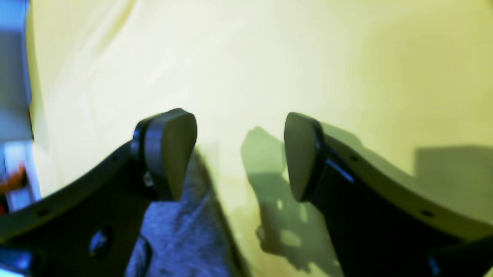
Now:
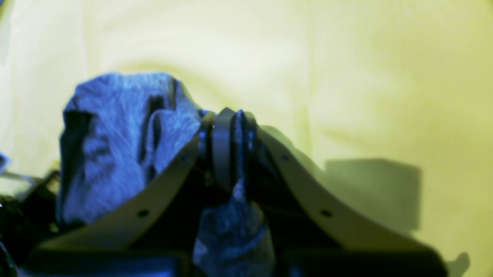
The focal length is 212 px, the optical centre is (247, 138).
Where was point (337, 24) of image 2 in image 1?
[228, 102]
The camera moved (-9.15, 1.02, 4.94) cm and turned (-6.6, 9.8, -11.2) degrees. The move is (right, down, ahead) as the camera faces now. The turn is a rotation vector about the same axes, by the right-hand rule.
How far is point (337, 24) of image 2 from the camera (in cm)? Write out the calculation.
Same point in image 1: (228, 102)
Lens distortion: small
Corrected for the turn = (228, 102) rotated by (6.6, -9.8, 11.2) degrees = (200, 68)
Parallax in x = 200 - 337 = -137 px
Pixels from centre = 200 - 247 = -47 px
Depth = (focal length * move right - pixels from centre * move ahead) / parallax = (212 * (-9.15) - (-47) * 4.94) / (-137) = (-1939.8 - (-232.18)) / (-137) = -1707.62 / (-137) = 12.5 cm
